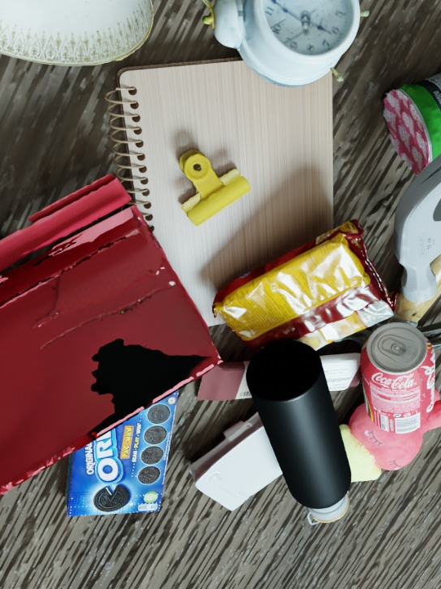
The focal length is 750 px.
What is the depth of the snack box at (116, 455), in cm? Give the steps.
Opposite edges: (159, 400), (159, 511)
Actual span across the view ≈ 9.5 cm
Apparent span = 511 - 400 = 111 px
Distance from the camera = focal length × actual span / apparent span = 750 × 9.5 / 111 = 64.2 cm
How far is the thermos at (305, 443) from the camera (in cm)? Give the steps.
Opposite edges: (277, 341), (325, 522)
Actual span across the view ≈ 16.6 cm
Apparent span = √((325 - 277)² + (522 - 341)²) = 187 px
Distance from the camera = focal length × actual span / apparent span = 750 × 16.6 / 187 = 66.6 cm
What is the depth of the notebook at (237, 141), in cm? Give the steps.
Opposite edges: (215, 61), (215, 326)
Actual span across the view ≈ 20.8 cm
Apparent span = 326 - 61 = 265 px
Distance from the camera = focal length × actual span / apparent span = 750 × 20.8 / 265 = 58.9 cm
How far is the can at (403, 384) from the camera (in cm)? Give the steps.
Opposite edges: (398, 322), (398, 433)
Actual span across the view ≈ 10.0 cm
Apparent span = 433 - 322 = 111 px
Distance from the camera = focal length × actual span / apparent span = 750 × 10.0 / 111 = 67.6 cm
